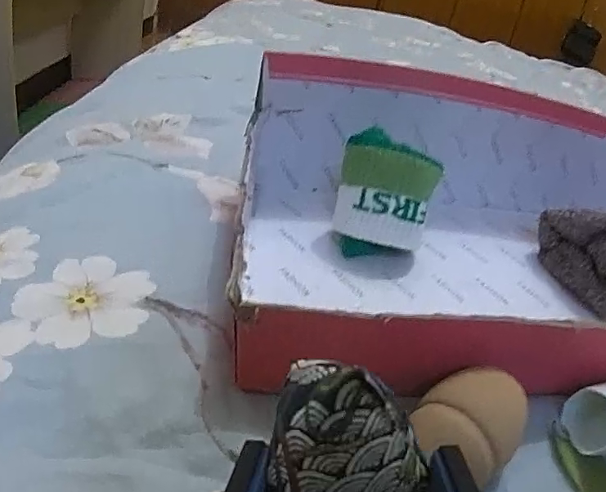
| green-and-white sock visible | YES. |
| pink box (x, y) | (450, 350) |
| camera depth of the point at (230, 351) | 20cm. |
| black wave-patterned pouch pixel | (339, 464) |
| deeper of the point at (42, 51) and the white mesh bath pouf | Not visible. |
